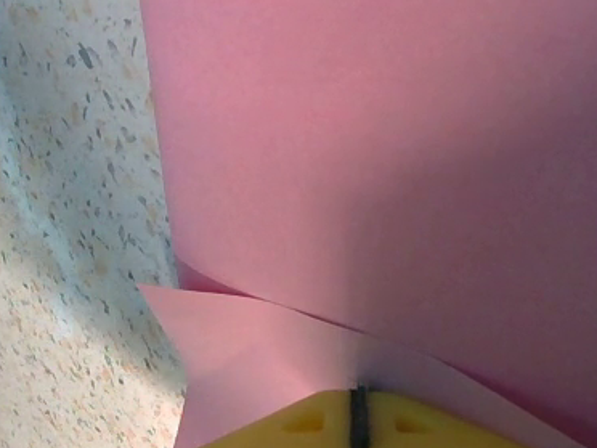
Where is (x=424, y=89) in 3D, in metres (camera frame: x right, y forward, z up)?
(0.014, 0.069, 0.015)

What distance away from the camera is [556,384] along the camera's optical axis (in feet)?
0.232

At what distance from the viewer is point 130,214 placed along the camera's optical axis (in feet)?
0.417

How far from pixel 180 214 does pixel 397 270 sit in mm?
46

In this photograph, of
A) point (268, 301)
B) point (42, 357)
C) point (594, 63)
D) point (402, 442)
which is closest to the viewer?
point (594, 63)

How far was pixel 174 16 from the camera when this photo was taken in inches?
3.73

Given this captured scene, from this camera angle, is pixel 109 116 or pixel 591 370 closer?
pixel 591 370

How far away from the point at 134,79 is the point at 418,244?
0.060m

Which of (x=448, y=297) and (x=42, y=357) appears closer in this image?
(x=448, y=297)

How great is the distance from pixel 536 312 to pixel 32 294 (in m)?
0.155

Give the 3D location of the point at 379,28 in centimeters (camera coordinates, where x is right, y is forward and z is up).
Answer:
(0.9, 7.0, 2.2)

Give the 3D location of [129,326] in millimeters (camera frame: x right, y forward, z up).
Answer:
(-38, 147, -23)

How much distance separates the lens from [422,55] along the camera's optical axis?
0.221ft

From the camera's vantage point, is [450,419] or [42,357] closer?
[450,419]

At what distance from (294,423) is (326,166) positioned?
33mm

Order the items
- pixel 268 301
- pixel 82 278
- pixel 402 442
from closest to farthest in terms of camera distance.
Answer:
pixel 402 442 → pixel 268 301 → pixel 82 278

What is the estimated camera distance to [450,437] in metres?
0.075

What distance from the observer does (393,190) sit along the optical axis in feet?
0.255

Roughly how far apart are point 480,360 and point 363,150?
0.030 meters

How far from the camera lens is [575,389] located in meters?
0.069

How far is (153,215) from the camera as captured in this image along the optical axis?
0.396 ft

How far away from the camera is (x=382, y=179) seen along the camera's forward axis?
0.078m
